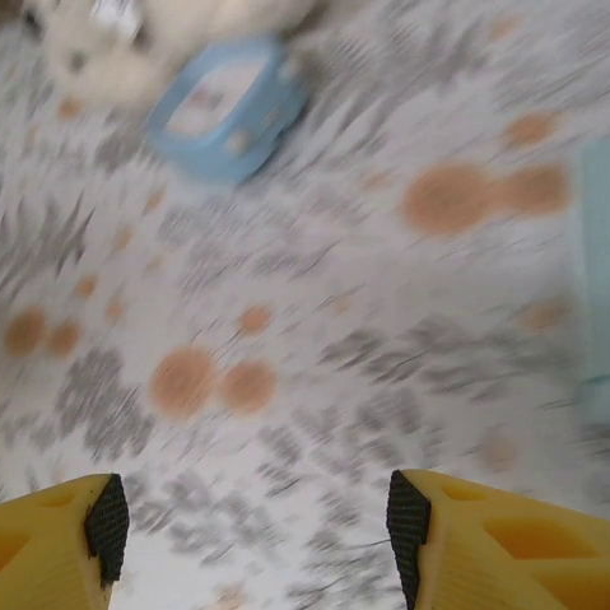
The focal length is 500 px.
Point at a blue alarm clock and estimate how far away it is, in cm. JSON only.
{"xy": [220, 120], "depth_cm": 30.8}
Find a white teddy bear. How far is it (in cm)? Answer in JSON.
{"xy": [99, 63], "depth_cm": 36.8}
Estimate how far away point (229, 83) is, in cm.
32.2
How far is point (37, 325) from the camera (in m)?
0.354
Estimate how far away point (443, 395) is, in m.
0.219
